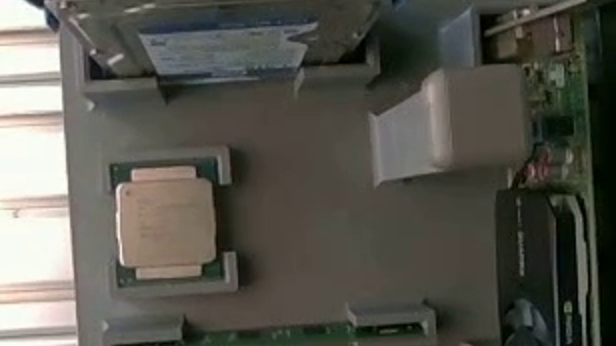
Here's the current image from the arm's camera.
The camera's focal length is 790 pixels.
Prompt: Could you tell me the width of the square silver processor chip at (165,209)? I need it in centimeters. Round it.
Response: 4 cm.

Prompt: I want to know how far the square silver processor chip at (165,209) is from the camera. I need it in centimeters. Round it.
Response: 35 cm.

